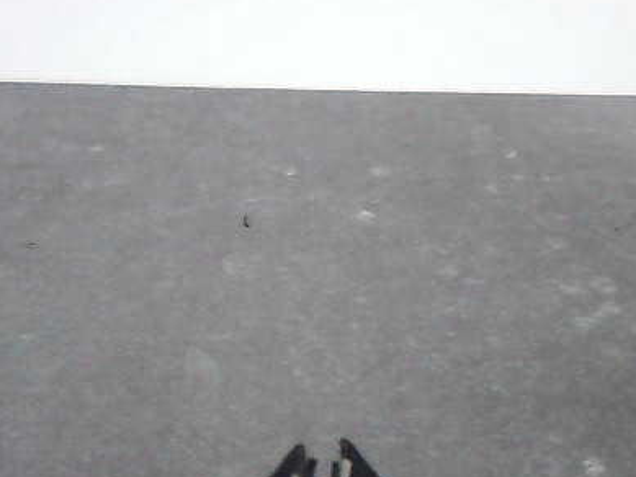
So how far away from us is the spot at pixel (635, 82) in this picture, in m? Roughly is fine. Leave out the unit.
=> 0.72
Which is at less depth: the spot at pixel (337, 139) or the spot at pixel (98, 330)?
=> spot at pixel (98, 330)
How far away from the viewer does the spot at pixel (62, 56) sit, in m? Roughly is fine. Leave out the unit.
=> 0.70
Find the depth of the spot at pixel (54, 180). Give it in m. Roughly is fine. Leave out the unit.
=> 0.52
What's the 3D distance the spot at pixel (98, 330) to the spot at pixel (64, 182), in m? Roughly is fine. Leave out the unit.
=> 0.19
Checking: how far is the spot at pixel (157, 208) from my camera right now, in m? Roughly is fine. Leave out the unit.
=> 0.48
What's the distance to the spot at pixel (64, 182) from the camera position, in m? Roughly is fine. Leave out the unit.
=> 0.52
